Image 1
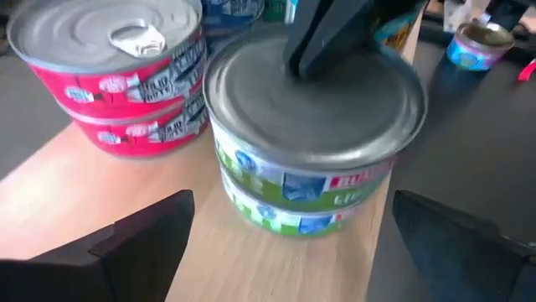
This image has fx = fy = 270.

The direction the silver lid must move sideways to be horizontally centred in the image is right.
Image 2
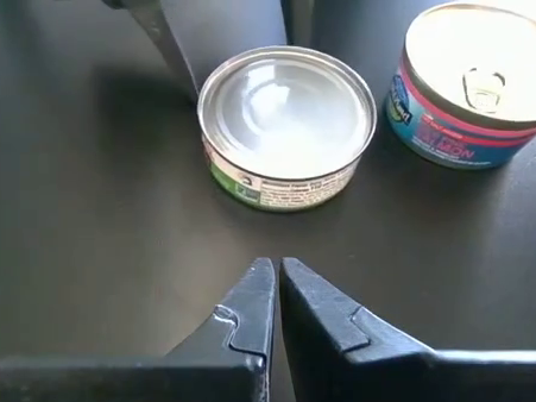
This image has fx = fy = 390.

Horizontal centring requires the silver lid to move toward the left.
